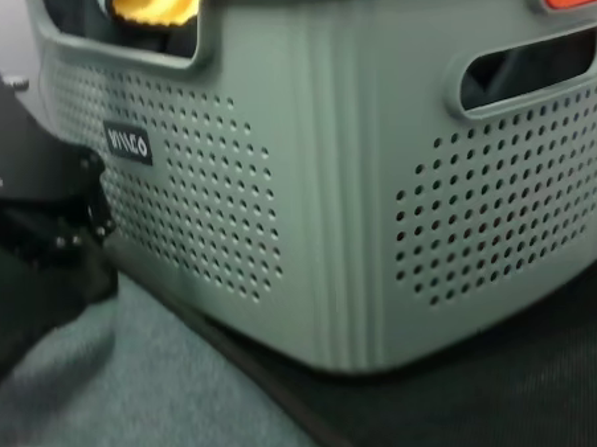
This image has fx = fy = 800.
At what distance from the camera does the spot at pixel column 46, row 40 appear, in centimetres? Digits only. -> 50.4
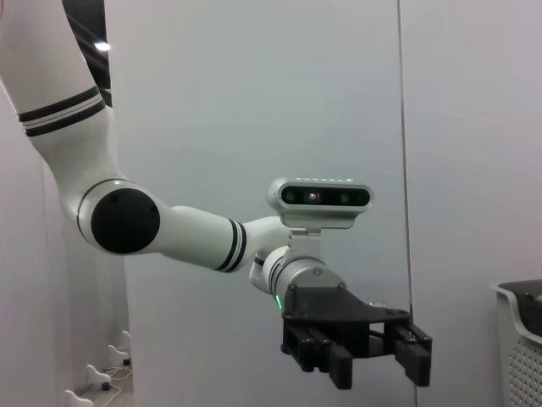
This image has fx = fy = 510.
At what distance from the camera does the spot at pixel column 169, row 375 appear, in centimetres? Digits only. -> 73.1
